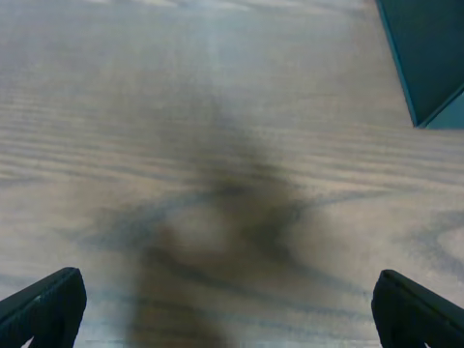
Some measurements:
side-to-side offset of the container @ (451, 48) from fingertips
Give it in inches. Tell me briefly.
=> Taken left-right from the claw, the container @ (451, 48) is located 6.0 in to the right.
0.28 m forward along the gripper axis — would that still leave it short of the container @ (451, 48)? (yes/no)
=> no
